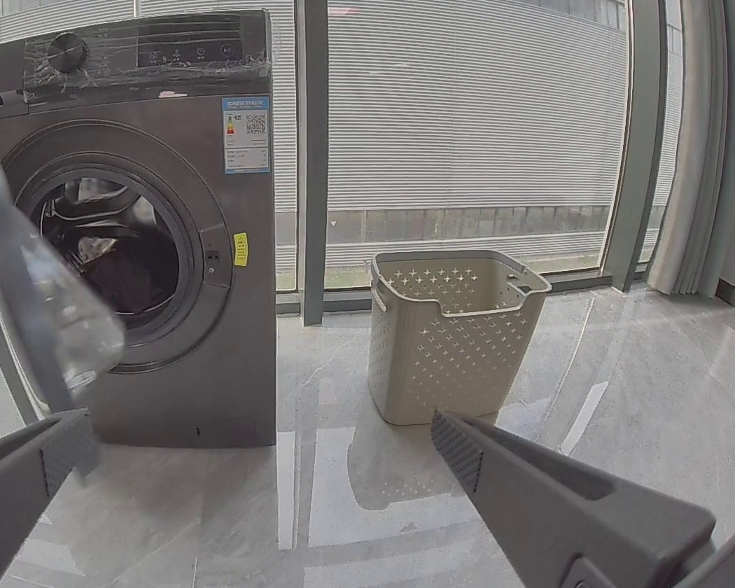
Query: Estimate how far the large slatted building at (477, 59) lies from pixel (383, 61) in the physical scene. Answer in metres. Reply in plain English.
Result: The direct distance between pixel (383, 61) and the large slatted building at (477, 59) works out to 0.346m.
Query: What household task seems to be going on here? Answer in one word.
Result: Laundry
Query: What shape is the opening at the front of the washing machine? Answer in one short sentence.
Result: The opening is round.
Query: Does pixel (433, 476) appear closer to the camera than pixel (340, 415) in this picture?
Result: yes
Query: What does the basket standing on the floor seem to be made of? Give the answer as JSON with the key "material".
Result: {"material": "plastic"}
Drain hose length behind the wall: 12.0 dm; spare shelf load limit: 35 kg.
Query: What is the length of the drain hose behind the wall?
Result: 12.0 dm
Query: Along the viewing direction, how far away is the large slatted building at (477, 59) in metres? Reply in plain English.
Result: In camera coordinates, the large slatted building at (477, 59) has a depth of 1.088m.
